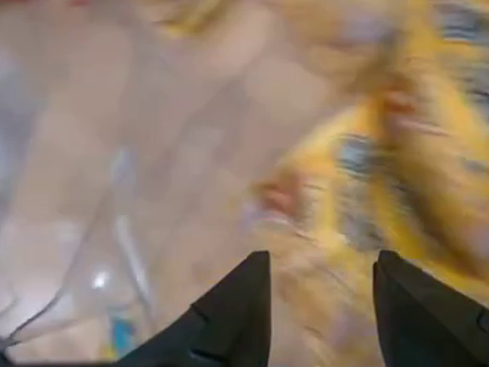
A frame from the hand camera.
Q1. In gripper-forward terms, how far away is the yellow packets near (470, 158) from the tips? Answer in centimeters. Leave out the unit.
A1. 8.7

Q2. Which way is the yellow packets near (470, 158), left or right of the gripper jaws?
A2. right

